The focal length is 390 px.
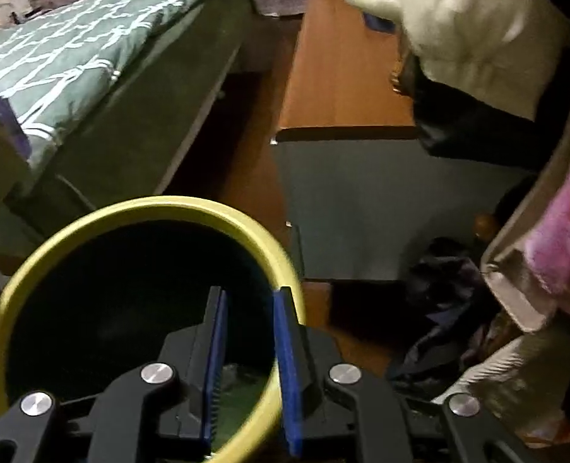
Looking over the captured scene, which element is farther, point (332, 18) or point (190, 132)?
point (190, 132)

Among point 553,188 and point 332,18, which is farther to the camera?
point 332,18

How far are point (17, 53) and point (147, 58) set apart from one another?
0.99 meters

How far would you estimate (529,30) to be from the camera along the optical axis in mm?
150

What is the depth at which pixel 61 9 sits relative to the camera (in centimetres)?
188.7

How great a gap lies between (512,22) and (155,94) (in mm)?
1032

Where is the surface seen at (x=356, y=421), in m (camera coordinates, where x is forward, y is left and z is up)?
(0.068, -0.015, -0.037)

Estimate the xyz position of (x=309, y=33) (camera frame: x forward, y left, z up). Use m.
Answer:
(0.822, -0.065, 0.459)

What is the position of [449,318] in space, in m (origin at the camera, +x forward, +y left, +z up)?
(0.557, -0.258, -0.137)

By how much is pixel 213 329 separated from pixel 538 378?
0.31m

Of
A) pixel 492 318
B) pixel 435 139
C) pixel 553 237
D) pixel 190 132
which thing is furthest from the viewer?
pixel 190 132

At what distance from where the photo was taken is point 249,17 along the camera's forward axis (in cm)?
181.6

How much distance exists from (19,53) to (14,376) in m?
1.79

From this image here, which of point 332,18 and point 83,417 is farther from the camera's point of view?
point 332,18

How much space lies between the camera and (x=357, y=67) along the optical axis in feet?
2.20

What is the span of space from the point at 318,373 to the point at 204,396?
1.03 inches

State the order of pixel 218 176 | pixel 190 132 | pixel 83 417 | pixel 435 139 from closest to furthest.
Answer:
1. pixel 83 417
2. pixel 435 139
3. pixel 190 132
4. pixel 218 176

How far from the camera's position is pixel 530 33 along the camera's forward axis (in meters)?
0.15

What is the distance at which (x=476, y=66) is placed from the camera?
7.58 inches

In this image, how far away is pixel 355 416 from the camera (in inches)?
2.79

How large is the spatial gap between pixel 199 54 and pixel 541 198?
1330 mm

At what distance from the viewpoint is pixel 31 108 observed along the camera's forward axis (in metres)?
0.76

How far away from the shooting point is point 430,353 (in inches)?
22.22
